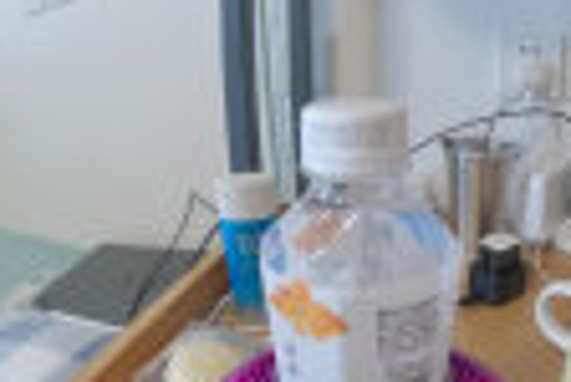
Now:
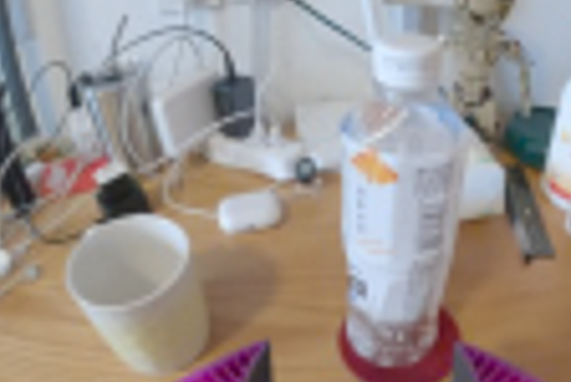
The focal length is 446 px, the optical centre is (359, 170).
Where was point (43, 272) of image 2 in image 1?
hidden
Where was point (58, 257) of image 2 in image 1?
hidden
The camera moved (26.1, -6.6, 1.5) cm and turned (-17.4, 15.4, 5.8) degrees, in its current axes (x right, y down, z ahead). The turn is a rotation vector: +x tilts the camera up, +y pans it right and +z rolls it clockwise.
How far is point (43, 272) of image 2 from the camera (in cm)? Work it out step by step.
Same point in image 1: hidden, so can't triangulate
Estimated depth ≈ 34.1 cm
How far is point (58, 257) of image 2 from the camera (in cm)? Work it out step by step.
Same point in image 1: hidden, so can't triangulate
Estimated depth ≈ 36.0 cm
